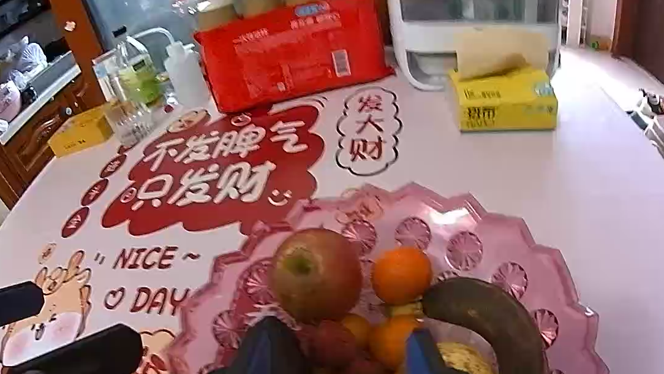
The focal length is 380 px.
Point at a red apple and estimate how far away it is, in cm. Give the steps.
Location: (315, 273)
Endpoints: (267, 282), (361, 269)
Size in the image = √((361 − 267)² + (282 − 269)²) = 95 px
Real size ≈ 6.3 cm
Depth = focal length × real size / size in the image = 380 × 6.3 / 95 = 25.2 cm
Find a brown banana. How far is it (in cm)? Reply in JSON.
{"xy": [495, 314], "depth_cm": 21.5}
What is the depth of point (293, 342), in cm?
22.6
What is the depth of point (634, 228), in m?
0.29
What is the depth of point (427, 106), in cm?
49.4
